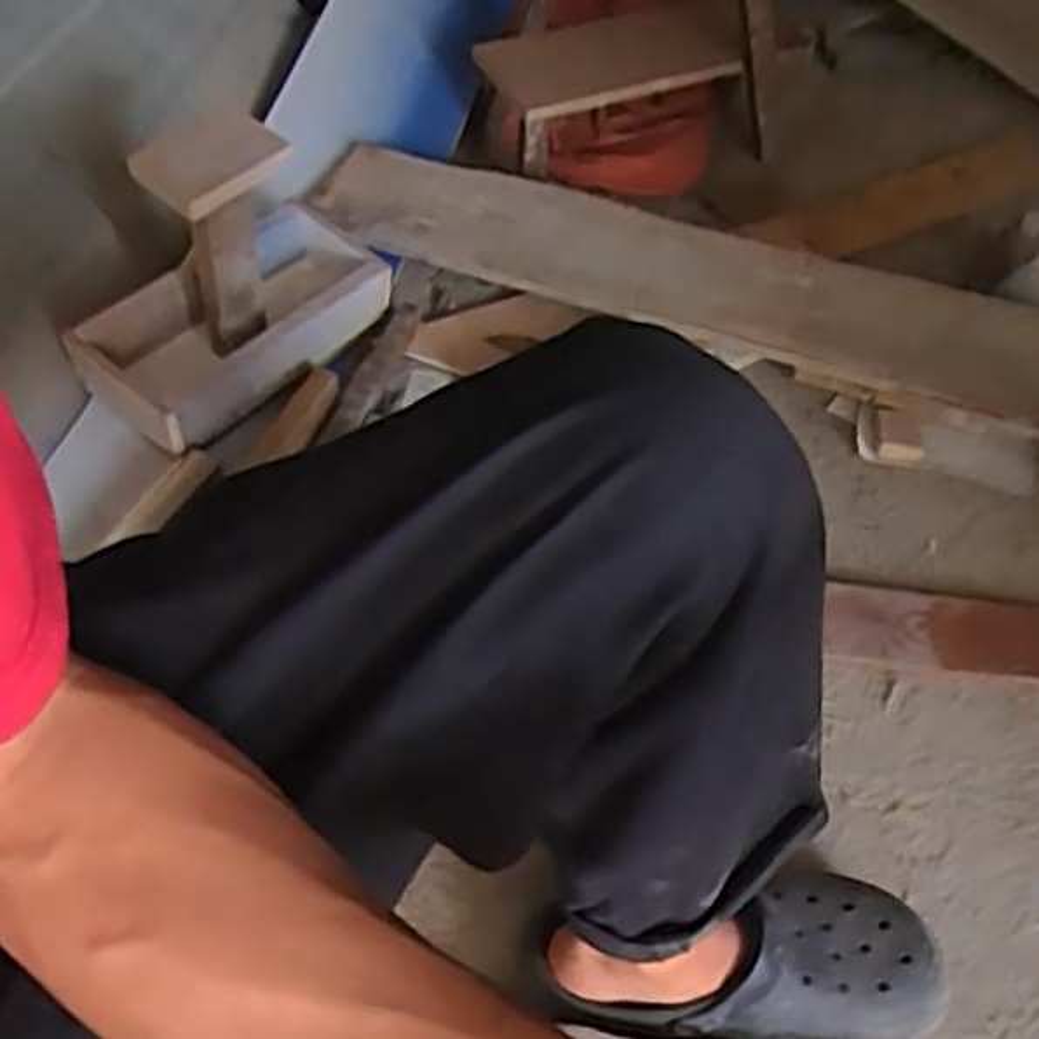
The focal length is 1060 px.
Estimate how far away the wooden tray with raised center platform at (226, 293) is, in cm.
94.9
